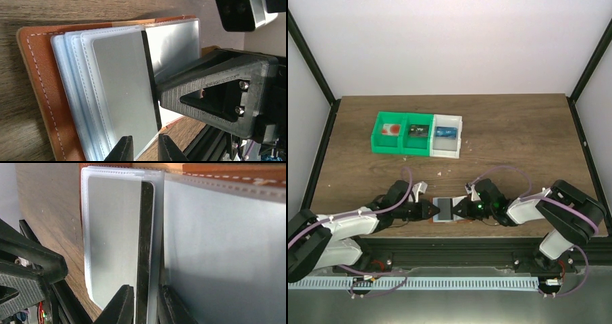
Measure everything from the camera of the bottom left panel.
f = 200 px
How far left/right must the TCP travel to sit in line with the credit card at [110, 240]? No need to be exact. Write numbers in words. Two centimetres left.
find the forward offset of the credit card at [110, 240] from the fingertips along the approach axis
No need to be exact. Write numbers in words. Two centimetres.
Going by the picture from the wrist, should the gripper shift up or shift down to point at the credit card at [110, 240]? Up.
